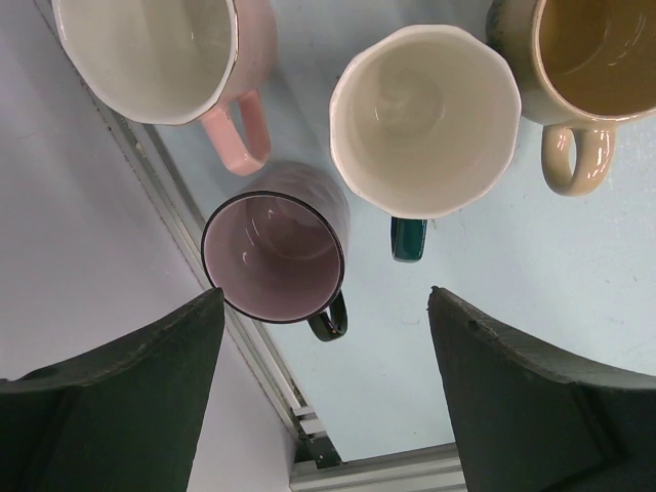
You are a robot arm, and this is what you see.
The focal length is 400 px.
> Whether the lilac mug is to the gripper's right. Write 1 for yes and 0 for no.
0
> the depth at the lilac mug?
About 13 in.
